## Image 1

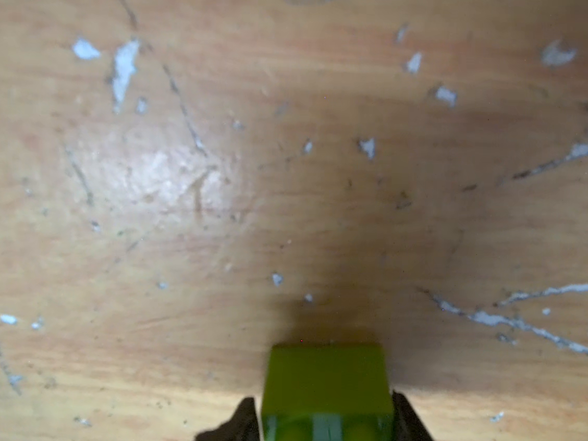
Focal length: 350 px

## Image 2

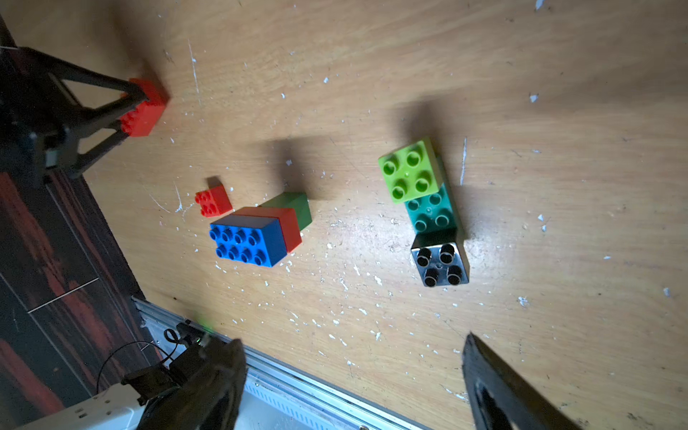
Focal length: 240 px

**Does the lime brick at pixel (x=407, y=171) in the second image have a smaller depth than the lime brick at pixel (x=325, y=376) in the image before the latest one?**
Nope

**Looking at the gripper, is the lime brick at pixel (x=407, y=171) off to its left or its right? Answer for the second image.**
Right

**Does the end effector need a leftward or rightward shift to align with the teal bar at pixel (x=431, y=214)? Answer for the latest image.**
Right

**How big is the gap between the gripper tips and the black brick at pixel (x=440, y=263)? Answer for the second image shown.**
95 mm

